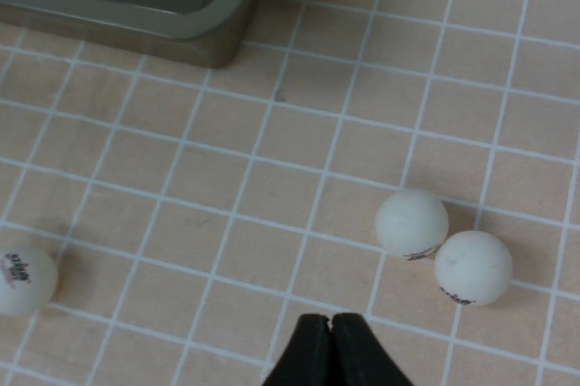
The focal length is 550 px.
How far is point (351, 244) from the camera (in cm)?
32.7
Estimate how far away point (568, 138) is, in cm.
33.4
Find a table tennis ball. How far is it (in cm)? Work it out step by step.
Pixel: (472, 258)
Edge pixels: (435, 268), (512, 268)
Span in the image = 512 − 435 = 77 px
Actual span ≈ 3.8 cm
Distance = focal length × actual span ÷ span in the image = 550 × 3.8 ÷ 77 = 27.1 cm
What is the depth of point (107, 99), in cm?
37.2
